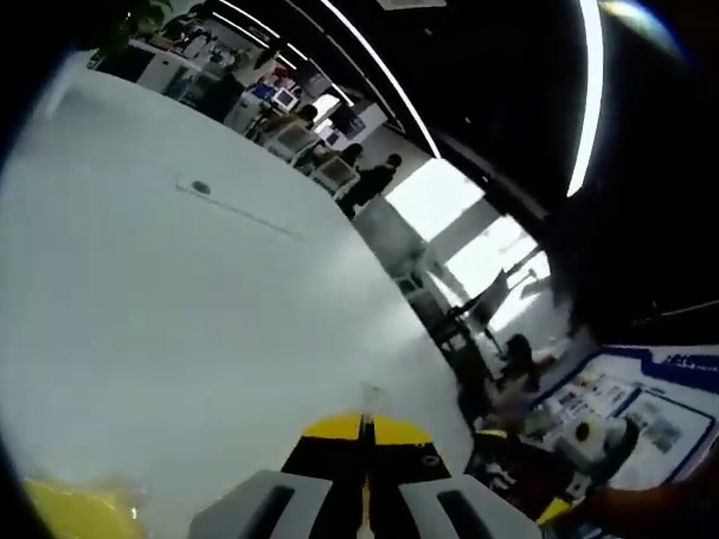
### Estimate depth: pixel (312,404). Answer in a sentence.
Seen from the camera, pixel (312,404) lies at a depth of 23.1 cm.

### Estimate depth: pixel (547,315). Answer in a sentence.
Seen from the camera, pixel (547,315) lies at a depth of 337.1 cm.

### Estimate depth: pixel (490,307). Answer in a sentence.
Seen from the camera, pixel (490,307) lies at a depth of 93.8 cm.

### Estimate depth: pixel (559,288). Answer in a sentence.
Seen from the camera, pixel (559,288) lies at a depth of 84.0 cm.

